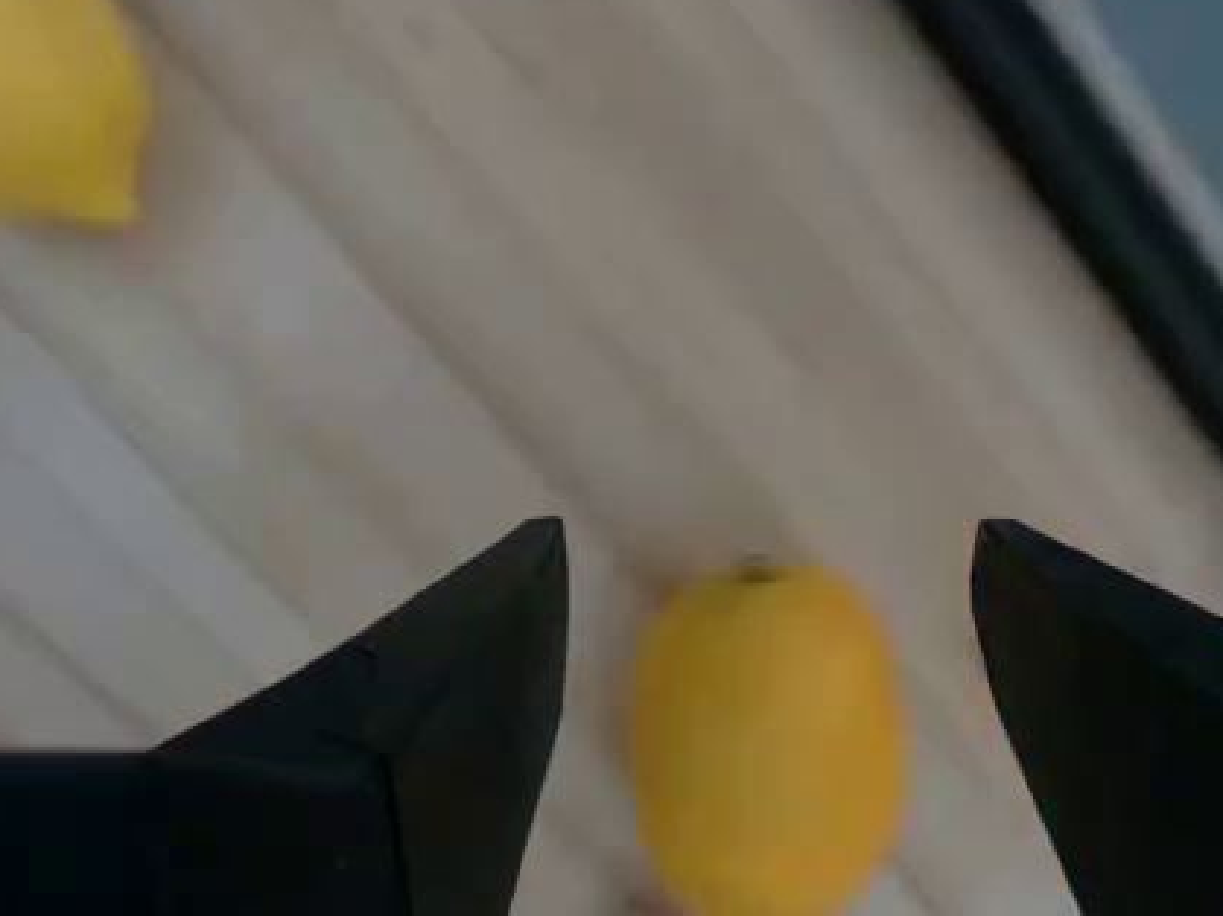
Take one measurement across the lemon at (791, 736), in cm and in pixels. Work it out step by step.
Physical size ≈ 5.4 cm
Endpoints: (629, 736), (906, 736)
Size in pixels = 906 - 629 = 277 px
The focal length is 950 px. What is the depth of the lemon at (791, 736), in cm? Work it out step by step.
Distance = focal length × physical size / size in pixels = 950 × 5.4 / 277 = 18.5 cm
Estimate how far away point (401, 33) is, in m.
0.20
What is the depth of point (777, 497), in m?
0.22
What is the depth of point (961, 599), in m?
0.23
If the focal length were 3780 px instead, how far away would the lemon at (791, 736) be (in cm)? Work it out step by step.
Distance = focal length × physical size / size in pixels = 3780 × 5.4 / 277 = 73.7 cm
